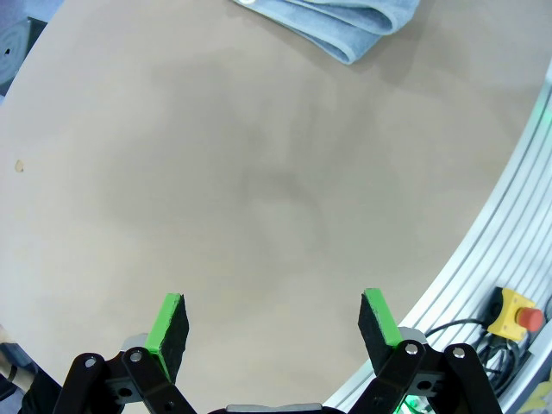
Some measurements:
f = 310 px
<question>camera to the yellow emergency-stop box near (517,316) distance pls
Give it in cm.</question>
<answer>approximately 38.7 cm</answer>
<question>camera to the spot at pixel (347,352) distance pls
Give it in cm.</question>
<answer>approximately 32.2 cm</answer>
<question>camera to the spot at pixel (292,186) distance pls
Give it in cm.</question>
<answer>approximately 30.7 cm</answer>
